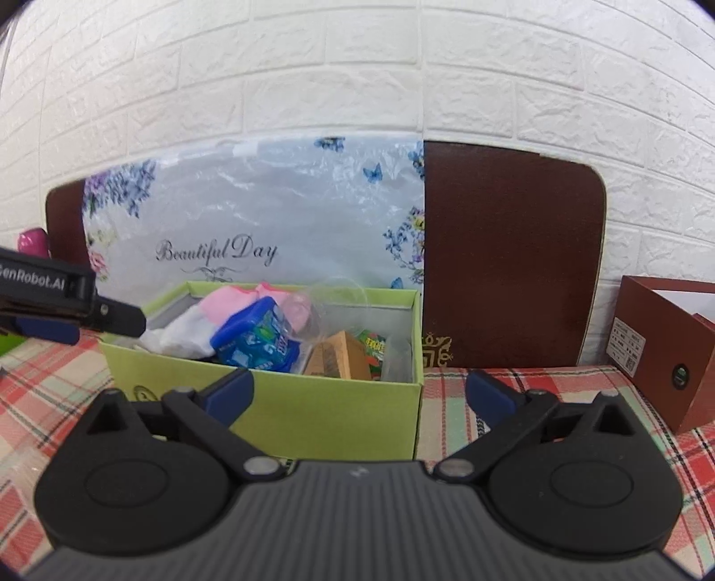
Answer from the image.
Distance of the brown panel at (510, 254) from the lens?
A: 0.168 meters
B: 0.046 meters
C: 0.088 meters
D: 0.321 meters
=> D
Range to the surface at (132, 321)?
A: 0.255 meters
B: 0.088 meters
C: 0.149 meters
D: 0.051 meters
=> C
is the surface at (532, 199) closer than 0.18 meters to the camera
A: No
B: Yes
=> A
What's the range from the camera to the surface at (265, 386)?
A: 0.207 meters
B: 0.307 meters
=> A
